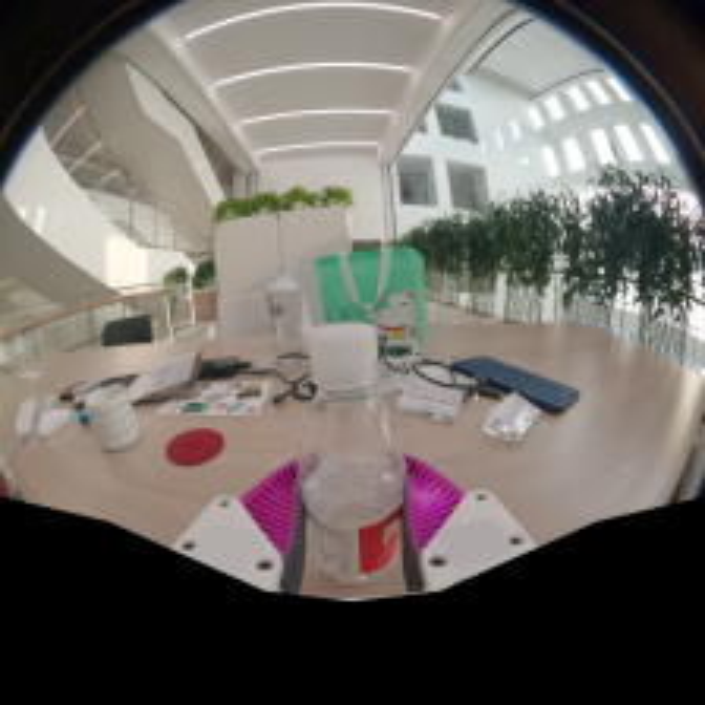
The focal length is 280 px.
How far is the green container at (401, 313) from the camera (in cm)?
67.9
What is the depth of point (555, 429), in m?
0.298
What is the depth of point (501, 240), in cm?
276.1
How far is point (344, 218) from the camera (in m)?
2.750
